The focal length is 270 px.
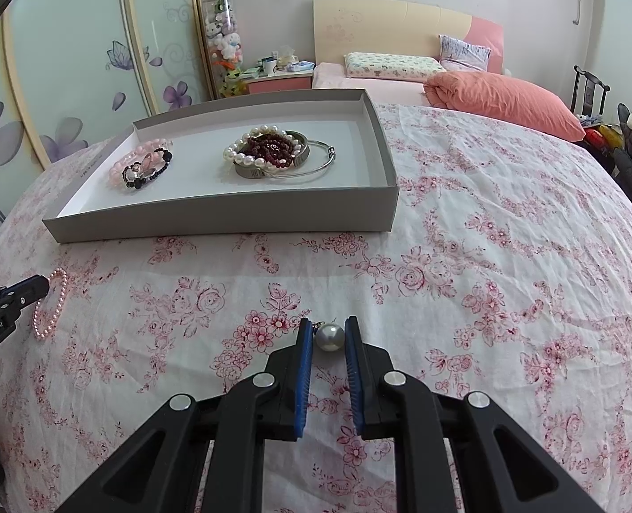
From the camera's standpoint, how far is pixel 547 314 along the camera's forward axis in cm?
11.8

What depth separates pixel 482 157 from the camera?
0.230m

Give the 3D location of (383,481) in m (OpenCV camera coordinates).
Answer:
(0.026, 0.092, 0.081)

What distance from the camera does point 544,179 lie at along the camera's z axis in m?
0.208

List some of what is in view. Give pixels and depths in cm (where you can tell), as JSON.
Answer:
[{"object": "white pearls", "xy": [249, 150], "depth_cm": 22.4}, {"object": "grey tray", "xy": [222, 217], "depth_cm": 16.1}, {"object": "dark red beads", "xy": [272, 146], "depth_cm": 22.2}, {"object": "single grey pearl earring", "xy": [329, 337], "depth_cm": 11.8}, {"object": "silver bangle", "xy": [318, 163]}]

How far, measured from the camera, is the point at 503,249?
152mm

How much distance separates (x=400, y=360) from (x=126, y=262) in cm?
19.1

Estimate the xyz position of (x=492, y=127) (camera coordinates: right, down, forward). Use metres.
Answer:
(0.238, -0.178, 0.288)

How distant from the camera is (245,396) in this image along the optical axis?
6.9 cm

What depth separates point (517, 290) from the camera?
131 mm

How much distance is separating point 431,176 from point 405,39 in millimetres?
2031

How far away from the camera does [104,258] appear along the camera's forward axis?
0.566 feet

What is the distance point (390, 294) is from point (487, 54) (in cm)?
233.3

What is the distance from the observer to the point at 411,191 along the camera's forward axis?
19.4 centimetres

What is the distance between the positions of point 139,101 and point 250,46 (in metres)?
1.032

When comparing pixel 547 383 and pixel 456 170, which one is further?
pixel 456 170

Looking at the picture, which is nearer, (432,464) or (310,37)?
(432,464)
